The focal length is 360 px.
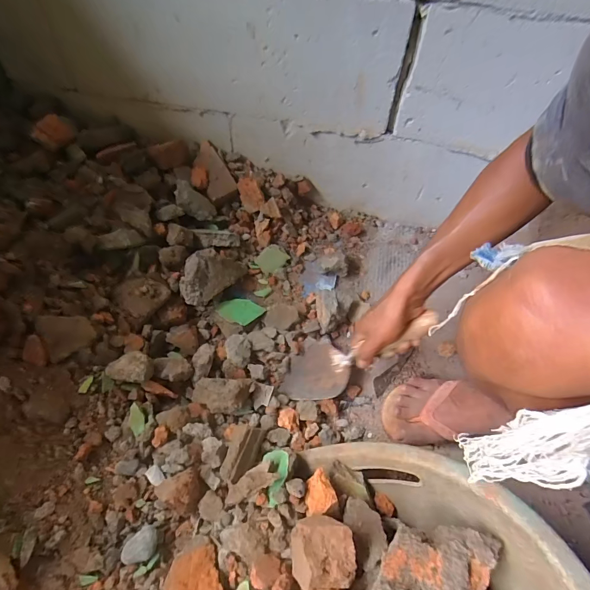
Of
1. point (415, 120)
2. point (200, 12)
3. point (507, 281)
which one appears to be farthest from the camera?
point (415, 120)

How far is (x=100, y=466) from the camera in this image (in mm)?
470

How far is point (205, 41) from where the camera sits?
0.58 metres

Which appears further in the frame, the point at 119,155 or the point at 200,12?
the point at 119,155

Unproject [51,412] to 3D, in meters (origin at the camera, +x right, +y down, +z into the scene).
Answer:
(-0.307, 0.147, 0.456)

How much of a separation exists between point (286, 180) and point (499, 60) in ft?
1.32

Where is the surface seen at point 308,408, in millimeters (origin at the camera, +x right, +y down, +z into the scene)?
(20, 167, 532)

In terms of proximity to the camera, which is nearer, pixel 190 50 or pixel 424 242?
pixel 190 50

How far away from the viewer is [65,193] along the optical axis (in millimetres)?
623

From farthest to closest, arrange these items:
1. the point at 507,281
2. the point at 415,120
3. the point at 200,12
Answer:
1. the point at 415,120
2. the point at 200,12
3. the point at 507,281

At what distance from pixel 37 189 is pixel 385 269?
0.64 metres

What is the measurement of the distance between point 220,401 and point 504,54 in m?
0.66

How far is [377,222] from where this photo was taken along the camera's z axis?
811mm

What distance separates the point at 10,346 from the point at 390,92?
0.68 metres

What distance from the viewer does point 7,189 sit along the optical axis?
55.7 centimetres

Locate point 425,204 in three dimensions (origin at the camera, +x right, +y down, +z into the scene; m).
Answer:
(0.277, -0.193, 0.771)

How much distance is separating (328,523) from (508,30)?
0.68 meters

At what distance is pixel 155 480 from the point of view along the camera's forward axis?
0.47 m

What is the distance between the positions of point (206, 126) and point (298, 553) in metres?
0.70

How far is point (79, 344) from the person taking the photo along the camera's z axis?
491 millimetres

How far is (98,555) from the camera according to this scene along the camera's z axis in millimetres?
405

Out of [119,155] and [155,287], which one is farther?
[119,155]

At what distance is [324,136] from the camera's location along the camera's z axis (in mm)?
680
